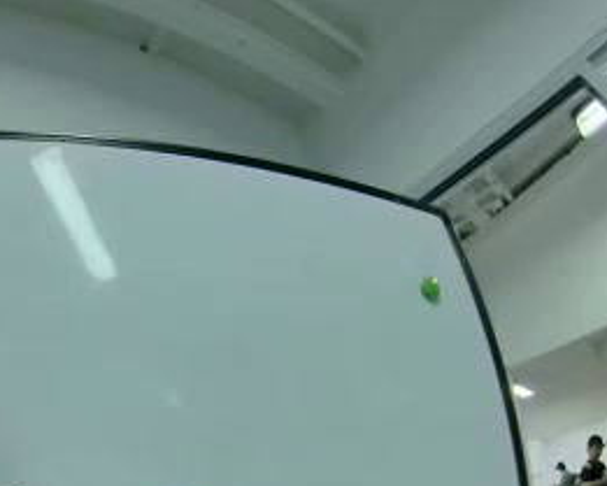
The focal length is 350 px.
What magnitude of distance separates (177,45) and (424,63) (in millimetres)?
1227

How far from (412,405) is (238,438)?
0.188 m

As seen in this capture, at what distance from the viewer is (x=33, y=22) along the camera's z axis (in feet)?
4.565

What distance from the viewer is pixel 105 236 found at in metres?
0.304

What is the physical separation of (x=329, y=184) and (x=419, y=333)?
23.0 centimetres

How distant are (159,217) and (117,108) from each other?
4.241ft

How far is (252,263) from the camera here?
1.178 feet

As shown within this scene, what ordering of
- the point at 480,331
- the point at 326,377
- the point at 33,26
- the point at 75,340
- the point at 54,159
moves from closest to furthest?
1. the point at 75,340
2. the point at 326,377
3. the point at 54,159
4. the point at 480,331
5. the point at 33,26

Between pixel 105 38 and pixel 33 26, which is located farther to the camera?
pixel 105 38

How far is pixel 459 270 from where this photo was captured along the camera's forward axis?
0.523m

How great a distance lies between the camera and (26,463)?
153 mm

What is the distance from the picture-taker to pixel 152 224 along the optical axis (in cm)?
33.8

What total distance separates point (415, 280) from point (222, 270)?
0.252 metres

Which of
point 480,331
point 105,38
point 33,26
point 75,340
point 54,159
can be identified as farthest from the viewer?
point 105,38

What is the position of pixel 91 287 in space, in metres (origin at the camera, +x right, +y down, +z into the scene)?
(-0.179, 0.032, 0.263)

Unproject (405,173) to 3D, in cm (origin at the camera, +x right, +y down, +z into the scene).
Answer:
(43.5, -29.8, 159.2)

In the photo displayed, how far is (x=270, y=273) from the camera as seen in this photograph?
0.362 meters

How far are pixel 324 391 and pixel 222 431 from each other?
0.103 meters

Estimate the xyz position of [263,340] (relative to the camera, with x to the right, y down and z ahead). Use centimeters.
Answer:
(-3.3, 8.6, 30.7)

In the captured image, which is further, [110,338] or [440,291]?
[440,291]

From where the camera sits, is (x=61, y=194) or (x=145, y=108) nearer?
(x=61, y=194)

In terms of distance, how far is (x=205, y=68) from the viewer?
194.3 centimetres

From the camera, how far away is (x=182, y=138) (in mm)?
1480
